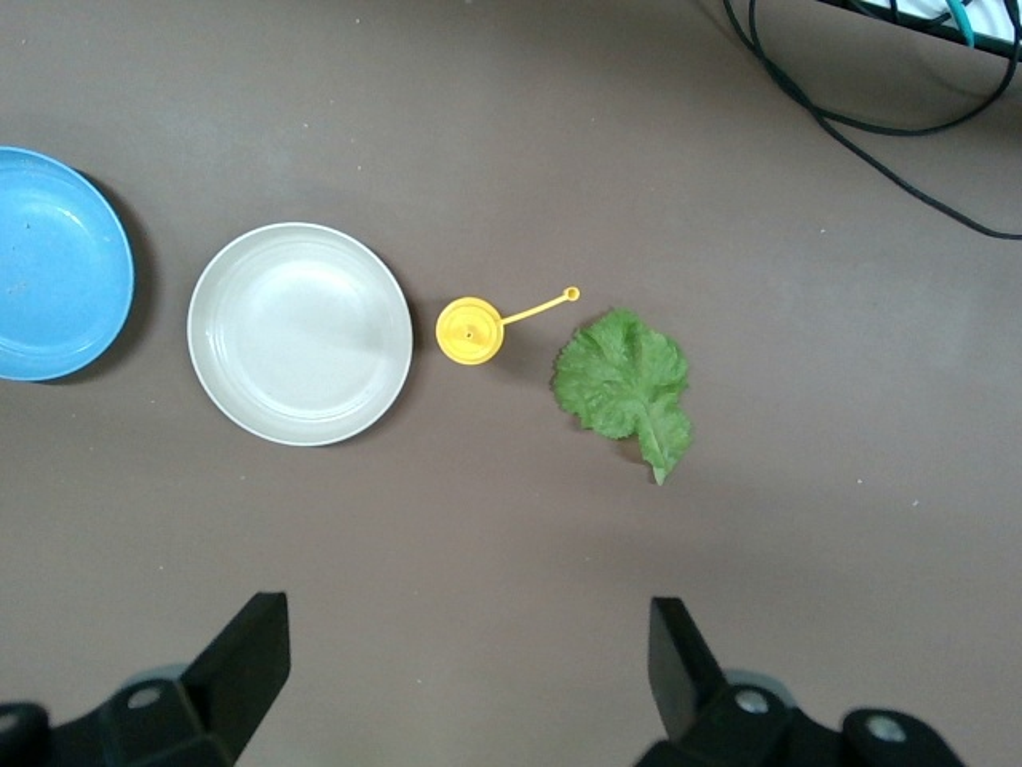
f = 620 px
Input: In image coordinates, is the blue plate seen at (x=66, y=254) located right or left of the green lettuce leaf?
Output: left
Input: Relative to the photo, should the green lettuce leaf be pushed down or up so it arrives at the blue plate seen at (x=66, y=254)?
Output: up
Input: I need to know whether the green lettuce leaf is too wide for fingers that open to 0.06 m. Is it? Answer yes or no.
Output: yes
